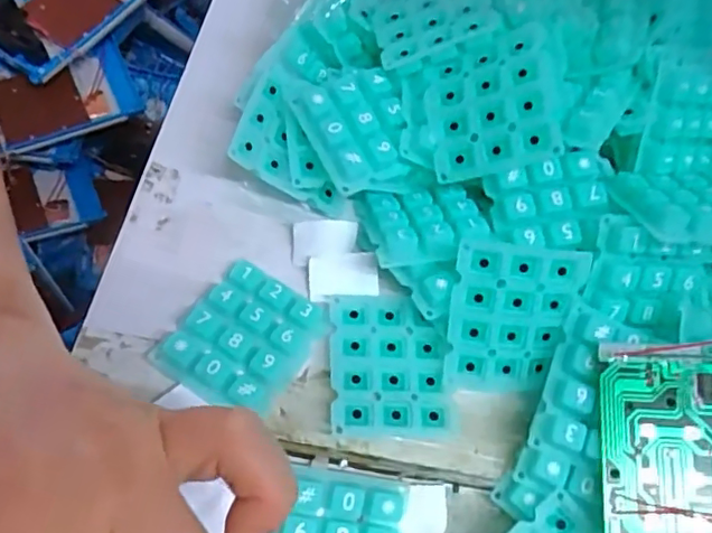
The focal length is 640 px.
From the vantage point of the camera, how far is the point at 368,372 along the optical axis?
25.3 centimetres

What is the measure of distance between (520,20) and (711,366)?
157mm

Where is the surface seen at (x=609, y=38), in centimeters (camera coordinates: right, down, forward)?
(10.7, -9.6, 26.9)

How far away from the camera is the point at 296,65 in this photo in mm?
293

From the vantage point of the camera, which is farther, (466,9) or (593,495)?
(466,9)

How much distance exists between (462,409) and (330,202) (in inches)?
4.24

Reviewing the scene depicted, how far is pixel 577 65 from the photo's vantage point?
272 mm

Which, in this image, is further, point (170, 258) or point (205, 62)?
point (205, 62)

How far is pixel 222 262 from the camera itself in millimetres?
271

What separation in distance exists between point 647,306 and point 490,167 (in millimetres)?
84

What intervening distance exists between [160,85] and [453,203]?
0.531m

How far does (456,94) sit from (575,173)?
0.060 metres

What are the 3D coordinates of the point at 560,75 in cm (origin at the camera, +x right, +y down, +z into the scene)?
(8.5, -7.9, 26.5)

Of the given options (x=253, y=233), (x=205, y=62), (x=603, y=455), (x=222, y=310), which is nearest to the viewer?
(x=603, y=455)

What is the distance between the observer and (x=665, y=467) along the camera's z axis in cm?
22.0

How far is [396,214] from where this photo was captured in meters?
0.268

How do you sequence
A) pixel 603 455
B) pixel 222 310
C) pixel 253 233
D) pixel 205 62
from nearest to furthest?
pixel 603 455 < pixel 222 310 < pixel 253 233 < pixel 205 62

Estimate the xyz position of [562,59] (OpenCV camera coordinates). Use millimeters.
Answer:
(87, -87, 268)

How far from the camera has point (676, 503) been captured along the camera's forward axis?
0.709ft

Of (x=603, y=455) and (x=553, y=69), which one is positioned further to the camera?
(x=553, y=69)

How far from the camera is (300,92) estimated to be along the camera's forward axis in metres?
0.273

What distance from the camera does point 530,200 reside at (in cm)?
26.2
